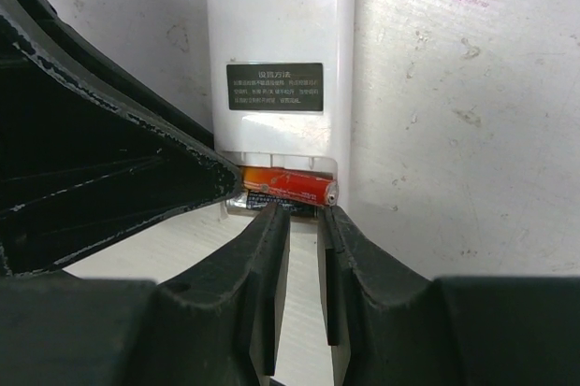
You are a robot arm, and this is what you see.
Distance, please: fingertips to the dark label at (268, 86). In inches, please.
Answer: Around 2 in to the dark label at (268, 86).
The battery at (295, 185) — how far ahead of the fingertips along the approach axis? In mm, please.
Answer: Approx. 9 mm.
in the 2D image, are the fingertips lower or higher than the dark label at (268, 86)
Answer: The fingertips are lower in the 2D image.
